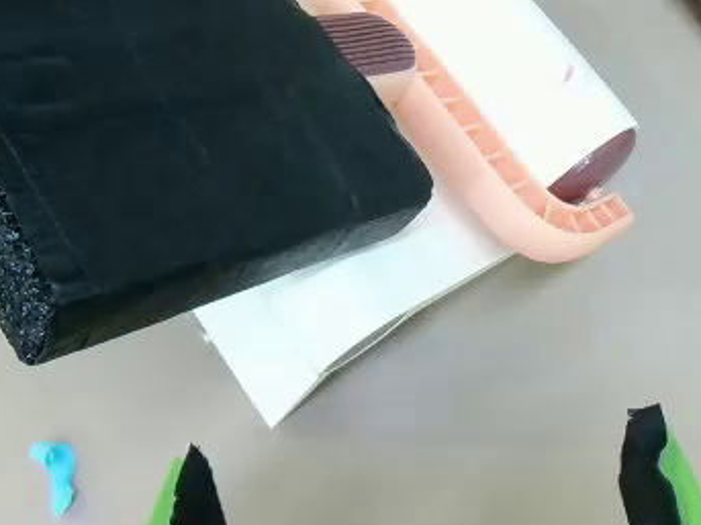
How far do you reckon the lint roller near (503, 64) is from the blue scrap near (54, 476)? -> 8.5 inches
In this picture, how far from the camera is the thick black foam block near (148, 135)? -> 4.6 inches
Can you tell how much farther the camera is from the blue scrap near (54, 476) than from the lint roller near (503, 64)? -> 3.0 inches
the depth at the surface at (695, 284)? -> 8.9 inches
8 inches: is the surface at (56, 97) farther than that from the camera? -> No
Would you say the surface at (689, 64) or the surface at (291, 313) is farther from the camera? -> The surface at (689, 64)
